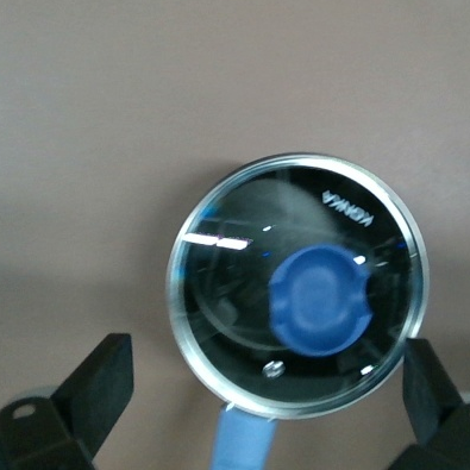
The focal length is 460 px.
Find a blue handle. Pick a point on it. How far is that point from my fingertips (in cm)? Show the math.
Where the fingertips would meet: pixel (268, 363), depth ≈ 16.4 cm
Blue handle: pixel (240, 447), depth ≈ 29.9 cm
Forward = object depth - fingertip depth = 29.9 - 16.4 = 13.5 cm
Right of the fingertips ≈ -2.7 cm
Down from the fingertips ≈ 10.7 cm
Total distance = √(forward² + right² + down²) = √(13.5² + (-2.7)² + 10.7²) = 17.4 cm
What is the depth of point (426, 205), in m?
0.412
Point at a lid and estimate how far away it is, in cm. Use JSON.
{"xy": [296, 302], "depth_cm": 25.5}
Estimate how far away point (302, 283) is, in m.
0.257
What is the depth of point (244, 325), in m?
0.303
